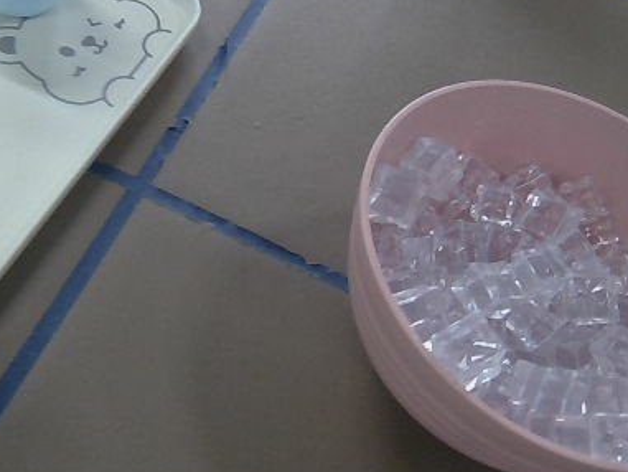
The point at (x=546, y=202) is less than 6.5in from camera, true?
nope
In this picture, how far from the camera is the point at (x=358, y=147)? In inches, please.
Close to 19in.
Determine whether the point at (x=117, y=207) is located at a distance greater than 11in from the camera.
yep
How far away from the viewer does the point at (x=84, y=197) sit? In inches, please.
I'd estimate 16in.
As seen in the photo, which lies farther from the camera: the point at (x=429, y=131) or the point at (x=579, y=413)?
The more distant is the point at (x=429, y=131).
